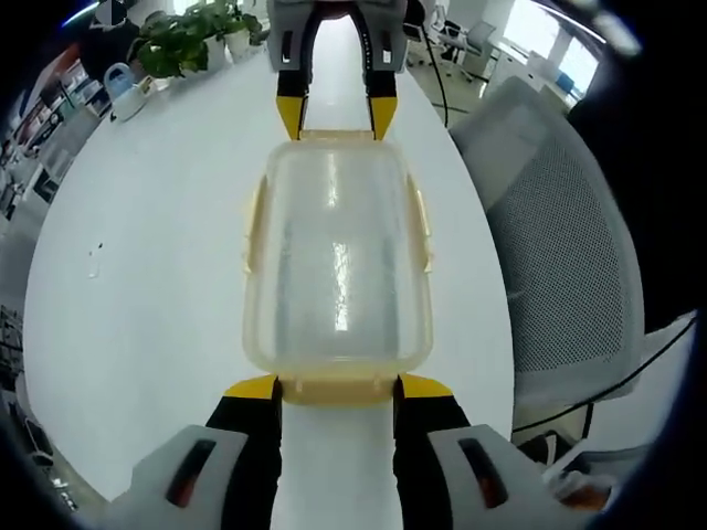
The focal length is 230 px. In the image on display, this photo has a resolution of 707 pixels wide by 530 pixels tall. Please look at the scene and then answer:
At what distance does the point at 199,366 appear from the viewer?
0.615ft

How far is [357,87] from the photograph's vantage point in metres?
0.366

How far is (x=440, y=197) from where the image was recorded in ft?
0.902

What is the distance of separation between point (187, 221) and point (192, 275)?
0.078m

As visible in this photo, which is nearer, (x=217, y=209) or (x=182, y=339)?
(x=182, y=339)

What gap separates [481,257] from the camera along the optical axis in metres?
0.249

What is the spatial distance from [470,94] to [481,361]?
2973 mm

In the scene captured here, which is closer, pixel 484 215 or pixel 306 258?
pixel 306 258

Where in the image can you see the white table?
(144, 288)

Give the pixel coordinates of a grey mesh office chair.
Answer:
(558, 255)

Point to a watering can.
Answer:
(120, 88)

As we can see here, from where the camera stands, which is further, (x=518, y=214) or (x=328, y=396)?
(x=518, y=214)

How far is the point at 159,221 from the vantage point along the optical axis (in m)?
0.240

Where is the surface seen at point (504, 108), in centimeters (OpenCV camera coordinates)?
(23.9, -24.3, 23.4)

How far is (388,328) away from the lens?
0.579 feet

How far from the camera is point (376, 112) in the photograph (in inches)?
5.86

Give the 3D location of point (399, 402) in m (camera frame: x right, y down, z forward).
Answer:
(0.022, 0.058, 0.087)

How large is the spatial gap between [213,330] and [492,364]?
0.295 meters

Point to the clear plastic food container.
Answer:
[337, 265]

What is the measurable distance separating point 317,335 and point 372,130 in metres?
0.167

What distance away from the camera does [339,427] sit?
17.8cm
